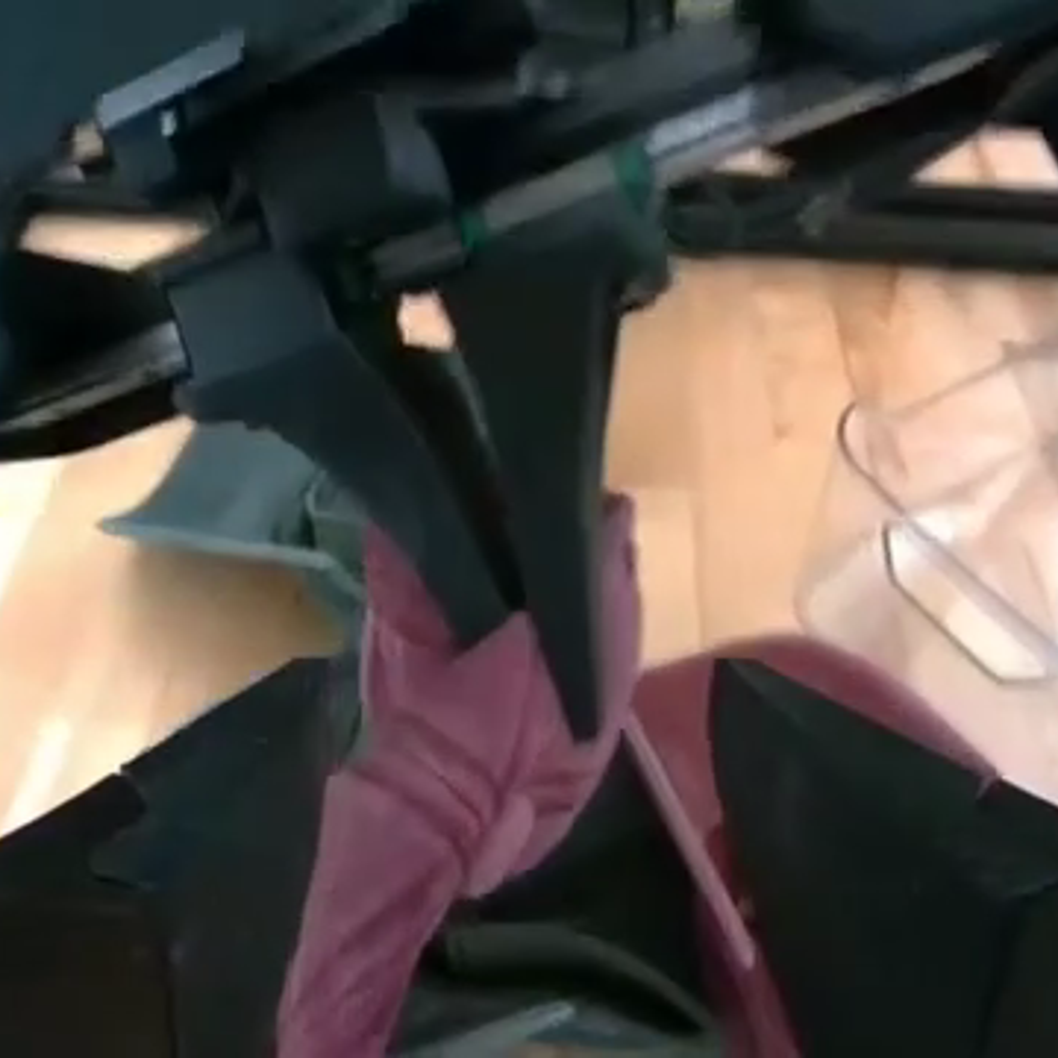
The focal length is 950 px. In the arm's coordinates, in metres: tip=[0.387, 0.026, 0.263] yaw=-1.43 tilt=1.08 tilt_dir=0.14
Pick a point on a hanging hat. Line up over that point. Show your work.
Hanging hat: pixel (477, 747)
Where the gripper would land: (506, 888)
Error right in the picture ≈ -0.005 m
Error up in the picture ≈ 0.017 m
Picture right, in the arm's axes = (cos(yaw), sin(yaw)) = (cos(-1.43), sin(-1.43)) = (0.140, -0.990)
Picture up, in the arm's axes = (-sin(yaw), cos(yaw)) = (0.990, 0.140)
Move = error right × picture right + error up × picture up = -0.005 × (0.140, -0.990) + 0.017 × (0.990, 0.140) = (0.016, 0.007) m
Target = tip + move = (0.387, 0.026) + (0.016, 0.007) = (0.403, 0.033) m
Length of the move = √(0.016² + 0.007²) = 0.017 m
Lined up already (within 0.02 m)? 0.017 < 0.02, so yes
